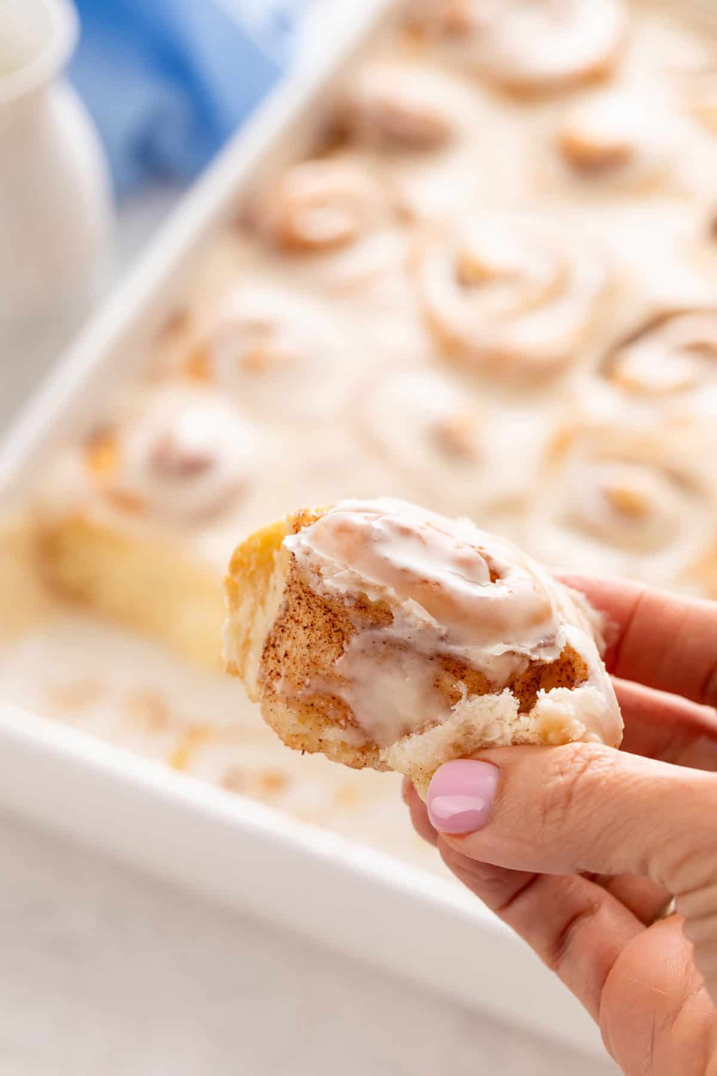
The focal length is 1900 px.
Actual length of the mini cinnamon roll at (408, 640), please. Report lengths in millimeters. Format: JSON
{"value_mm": 71}
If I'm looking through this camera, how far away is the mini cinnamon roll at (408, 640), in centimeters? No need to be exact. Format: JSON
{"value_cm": 34}
